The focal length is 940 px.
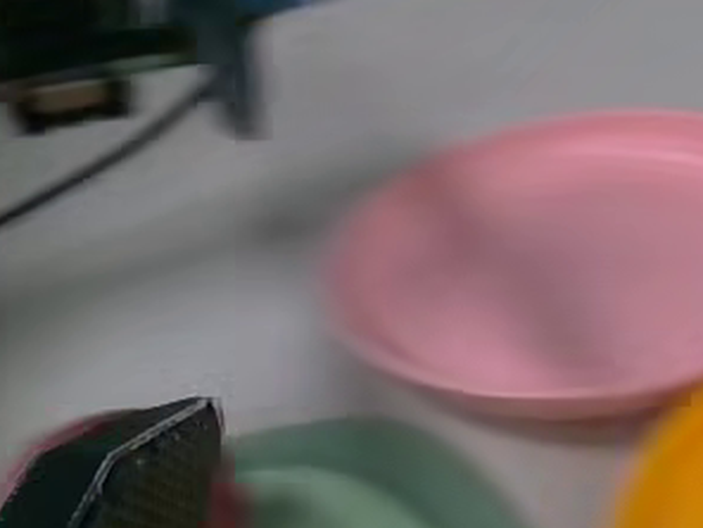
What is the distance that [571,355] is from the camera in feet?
1.04

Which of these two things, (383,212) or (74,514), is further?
(383,212)

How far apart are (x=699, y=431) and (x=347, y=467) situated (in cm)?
11.2

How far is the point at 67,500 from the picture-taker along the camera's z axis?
0.235 ft

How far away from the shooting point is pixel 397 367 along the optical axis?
0.32 metres

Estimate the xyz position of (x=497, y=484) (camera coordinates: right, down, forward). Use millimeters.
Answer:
(45, 67, 281)

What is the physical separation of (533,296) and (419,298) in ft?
0.15

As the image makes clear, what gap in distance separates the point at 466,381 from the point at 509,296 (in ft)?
0.24

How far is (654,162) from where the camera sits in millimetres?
406

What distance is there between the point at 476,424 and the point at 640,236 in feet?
0.39

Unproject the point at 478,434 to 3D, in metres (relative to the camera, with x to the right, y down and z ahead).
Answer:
(0.041, 0.055, 0.300)

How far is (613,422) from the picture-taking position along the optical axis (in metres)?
0.29

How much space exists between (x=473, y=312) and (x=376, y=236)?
0.202 feet

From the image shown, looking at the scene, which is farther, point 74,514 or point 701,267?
point 701,267

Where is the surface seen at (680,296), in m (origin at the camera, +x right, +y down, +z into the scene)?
(0.119, 0.011, 0.331)

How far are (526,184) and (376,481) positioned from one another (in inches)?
7.05

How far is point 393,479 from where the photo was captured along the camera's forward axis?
29.4 cm

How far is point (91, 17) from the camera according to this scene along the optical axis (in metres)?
0.29

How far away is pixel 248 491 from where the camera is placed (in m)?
0.30

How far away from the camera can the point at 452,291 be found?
1.210ft
